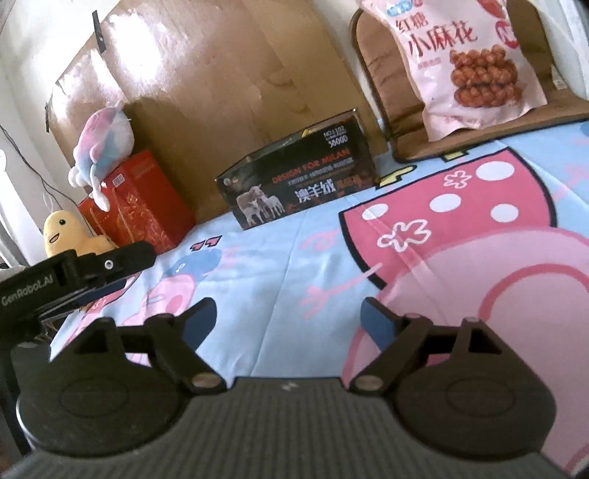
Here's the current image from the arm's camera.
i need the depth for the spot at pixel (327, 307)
17.8 cm
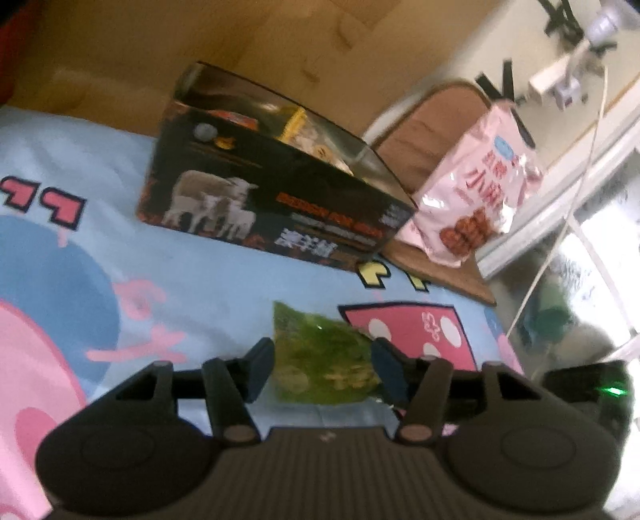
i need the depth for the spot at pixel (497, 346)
39.8 cm
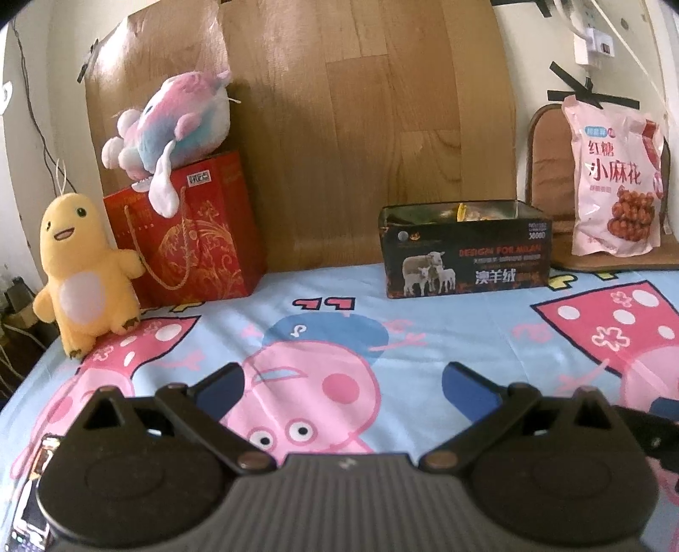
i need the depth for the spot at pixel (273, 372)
26.7 cm
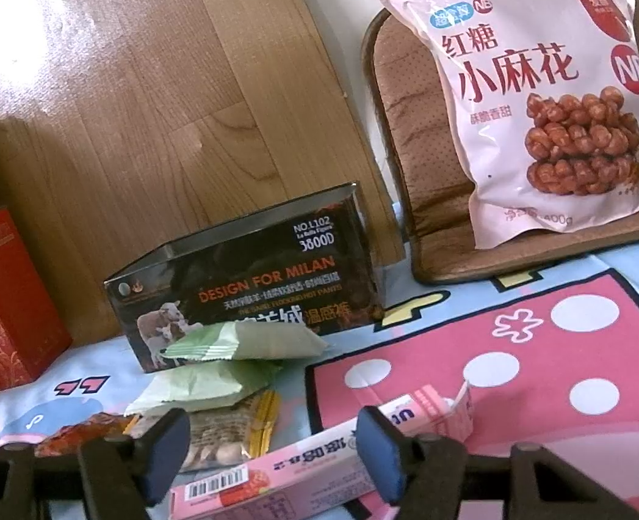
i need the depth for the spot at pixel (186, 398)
20.4 cm
